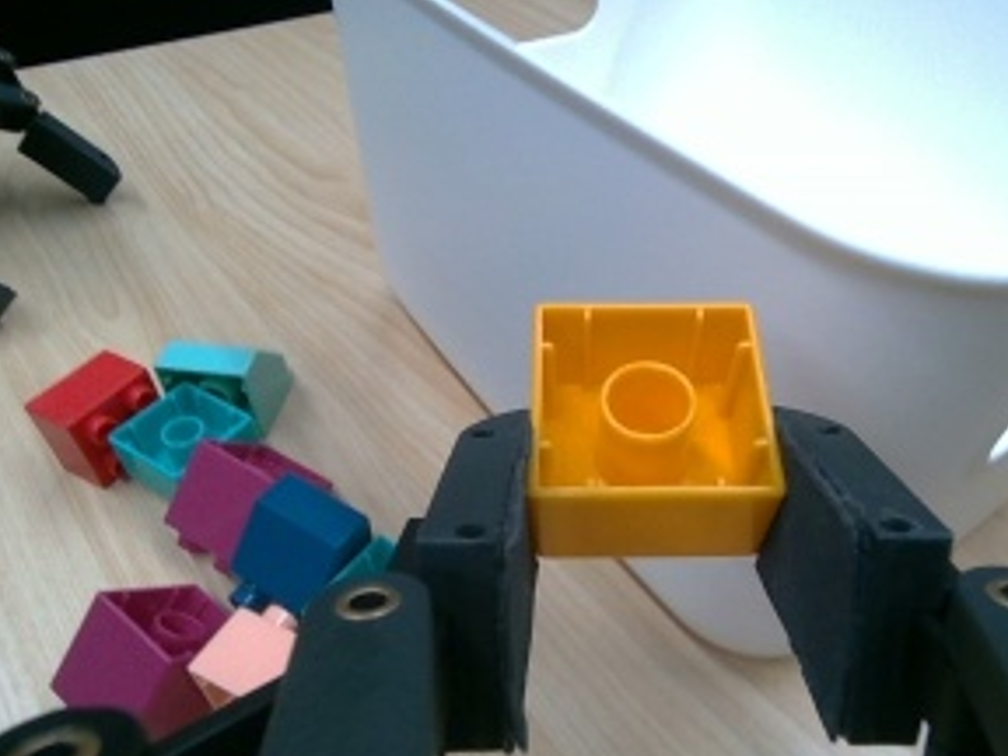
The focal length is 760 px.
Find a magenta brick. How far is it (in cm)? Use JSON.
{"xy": [236, 470], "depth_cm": 22.5}
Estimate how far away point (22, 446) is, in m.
0.263
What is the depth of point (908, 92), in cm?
27.8
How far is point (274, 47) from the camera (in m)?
0.506
